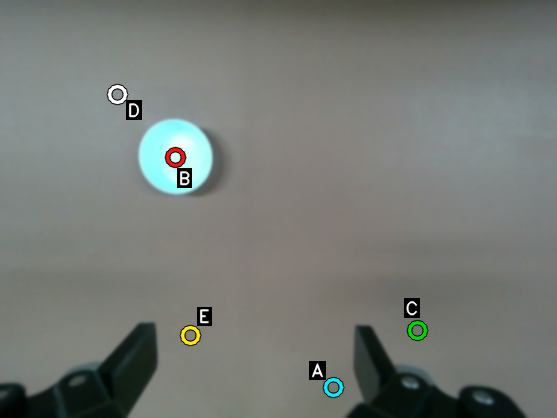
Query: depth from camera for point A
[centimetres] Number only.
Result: 63.5
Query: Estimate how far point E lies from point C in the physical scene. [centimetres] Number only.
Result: 42.1
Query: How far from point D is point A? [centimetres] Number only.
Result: 65.8
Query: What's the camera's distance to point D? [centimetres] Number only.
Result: 57.4
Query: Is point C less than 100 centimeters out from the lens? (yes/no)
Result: yes
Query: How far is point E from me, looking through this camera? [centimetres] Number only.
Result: 62.6
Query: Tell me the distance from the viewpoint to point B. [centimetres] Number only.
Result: 58.0
